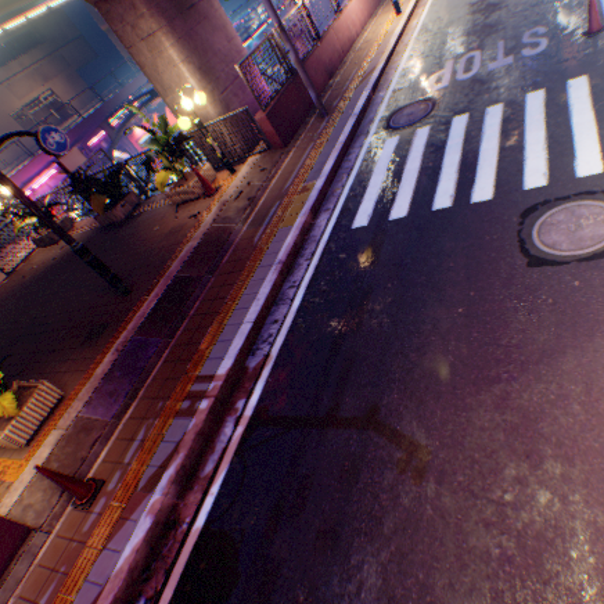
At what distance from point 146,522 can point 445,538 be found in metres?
3.59

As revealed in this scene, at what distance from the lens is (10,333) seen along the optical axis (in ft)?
40.1

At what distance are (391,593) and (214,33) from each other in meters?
13.8

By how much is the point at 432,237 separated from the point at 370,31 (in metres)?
13.6

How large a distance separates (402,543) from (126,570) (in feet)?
10.5

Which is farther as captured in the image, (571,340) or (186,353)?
(186,353)

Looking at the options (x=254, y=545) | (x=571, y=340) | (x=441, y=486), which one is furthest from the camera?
(x=254, y=545)

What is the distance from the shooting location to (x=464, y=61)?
10.8 meters

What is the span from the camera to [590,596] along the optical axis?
2.95m

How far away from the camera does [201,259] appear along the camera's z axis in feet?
31.4

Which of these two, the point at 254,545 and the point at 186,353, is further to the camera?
the point at 186,353

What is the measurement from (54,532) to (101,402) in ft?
6.44

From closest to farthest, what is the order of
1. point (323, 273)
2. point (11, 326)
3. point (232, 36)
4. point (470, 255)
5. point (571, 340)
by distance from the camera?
point (571, 340) → point (470, 255) → point (323, 273) → point (11, 326) → point (232, 36)

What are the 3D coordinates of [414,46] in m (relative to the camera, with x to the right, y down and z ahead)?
(3.58, -7.95, 13.59)

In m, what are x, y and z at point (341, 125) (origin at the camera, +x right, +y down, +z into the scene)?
(1.08, -4.51, 11.38)

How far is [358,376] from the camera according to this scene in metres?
5.58

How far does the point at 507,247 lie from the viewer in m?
5.73

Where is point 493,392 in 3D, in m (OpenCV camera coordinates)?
(2.03, 0.96, 4.42)

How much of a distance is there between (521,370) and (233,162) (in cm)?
1026

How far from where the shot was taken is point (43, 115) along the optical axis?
54.9 metres

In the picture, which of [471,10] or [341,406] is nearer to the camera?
[341,406]

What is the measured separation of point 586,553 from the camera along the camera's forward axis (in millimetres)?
3124

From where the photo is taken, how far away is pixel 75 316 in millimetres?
10785
